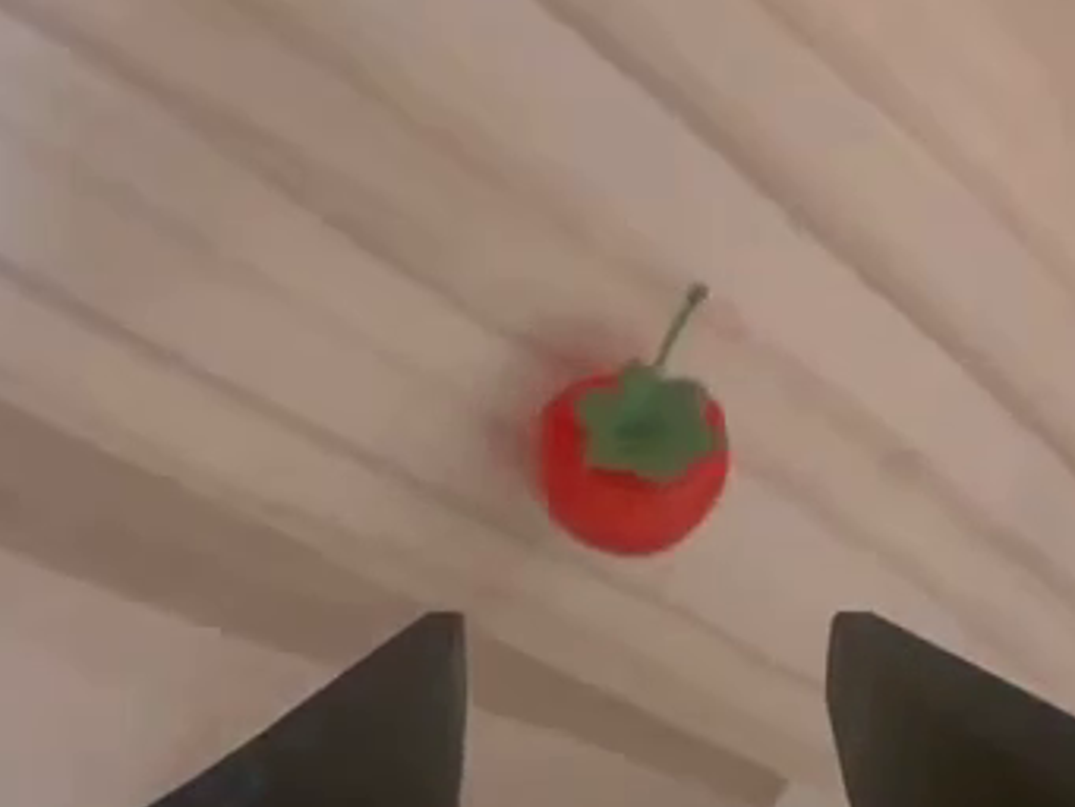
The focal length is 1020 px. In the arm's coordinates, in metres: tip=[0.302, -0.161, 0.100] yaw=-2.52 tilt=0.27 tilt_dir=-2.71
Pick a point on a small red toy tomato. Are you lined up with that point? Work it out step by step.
Small red toy tomato: at (632, 427)
Where the gripper would land: (473, 345)
Offset right in the image ≈ 0.025 m
Offset up in the image ≈ -0.009 m
Image right, in the arm's axes = (cos(yaw), sin(yaw)) = (cos(-2.52), sin(-2.52)) = (-0.813, -0.582)
Image up, in the arm's axes = (-sin(yaw), cos(yaw)) = (0.582, -0.813)
Move = offset right · image right + offset up · image up = 0.025 · (-0.813, -0.582) + (-0.009) · (0.582, -0.813) = (-0.026, -0.007) m
Target = tip + move = (0.302, -0.161) + (-0.026, -0.007) = (0.276, -0.168) m
Length of the move = √((-0.026)² + (-0.007)²) = 0.027 m
Lined up (within 0.02 m)? 0.027 ≥ 0.02, so no
